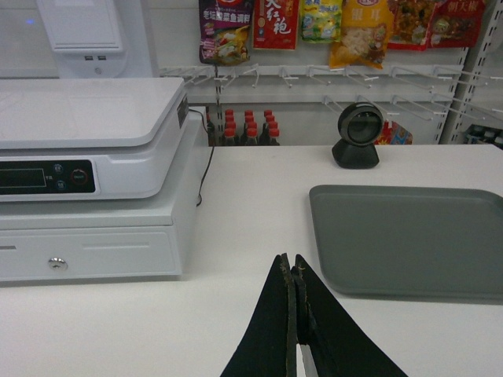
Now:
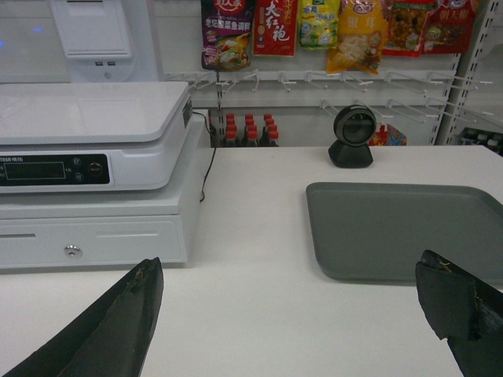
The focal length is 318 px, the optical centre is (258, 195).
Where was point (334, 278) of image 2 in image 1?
[340, 293]
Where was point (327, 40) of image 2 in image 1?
[330, 33]
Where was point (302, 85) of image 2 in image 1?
[304, 80]
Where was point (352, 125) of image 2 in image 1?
[357, 123]
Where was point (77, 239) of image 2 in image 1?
[62, 251]
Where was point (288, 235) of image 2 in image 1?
[290, 243]
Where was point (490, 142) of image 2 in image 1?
[497, 140]
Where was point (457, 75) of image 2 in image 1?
[464, 70]
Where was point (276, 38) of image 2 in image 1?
[277, 31]
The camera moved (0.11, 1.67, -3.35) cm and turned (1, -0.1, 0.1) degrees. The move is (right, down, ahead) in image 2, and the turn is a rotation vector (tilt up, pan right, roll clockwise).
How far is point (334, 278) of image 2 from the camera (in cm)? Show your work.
Same point in image 1: (340, 293)
Lens distortion: small
Without the rotation = (340, 293) rotated by (-1, 0.1, -0.1) degrees = (341, 299)
Shift in y = 299 - 278 = 21 px
Pixels from centre = 299 - 195 = 104 px
Depth = (focal length * move down - pixels from centre * move ahead) / shift = (318 * 1.67 - 104 * (-3.35)) / 21 = (531.06 - (-348.4)) / 21 = 879.46 / 21 = 41.9 cm
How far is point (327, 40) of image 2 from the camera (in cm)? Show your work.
Same point in image 1: (330, 33)
Lens distortion: small
Without the rotation = (330, 33) rotated by (-1, 0.1, -0.1) degrees = (330, 40)
Shift in x = 330 - 327 = 3 px, too small to triangulate
Depth ~ 105.7 cm
